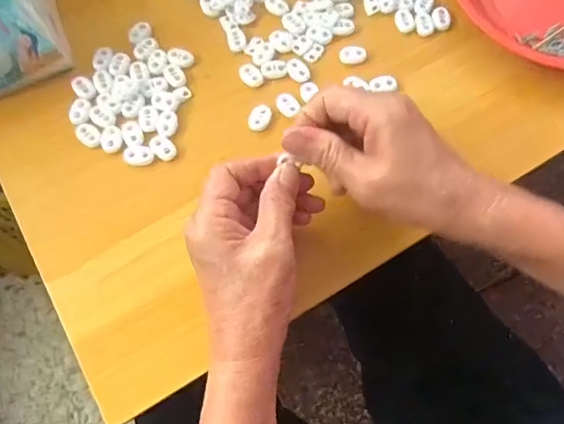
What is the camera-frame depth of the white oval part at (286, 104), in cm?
38.3
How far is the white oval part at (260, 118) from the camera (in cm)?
38.1
